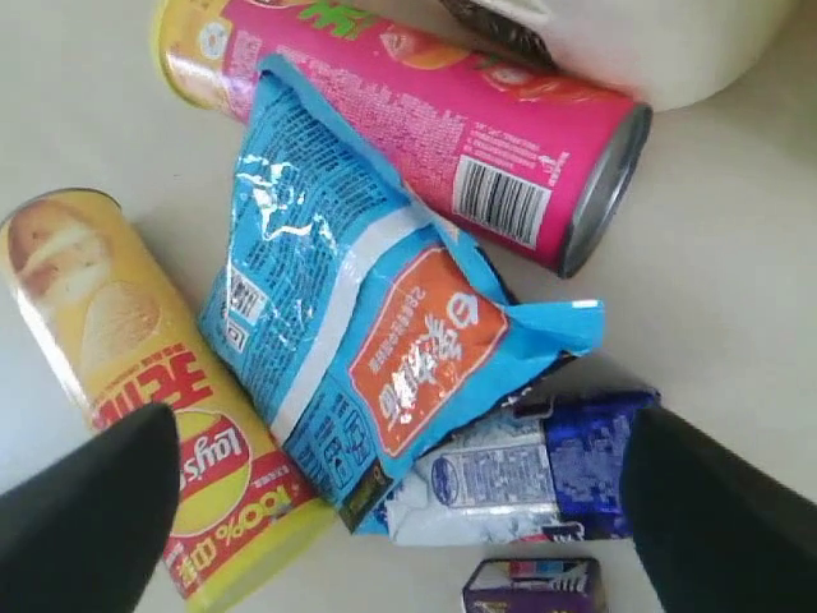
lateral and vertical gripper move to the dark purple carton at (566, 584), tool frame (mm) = right: 60 / down: 115
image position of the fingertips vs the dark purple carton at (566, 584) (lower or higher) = higher
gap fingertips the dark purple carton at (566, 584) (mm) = 151
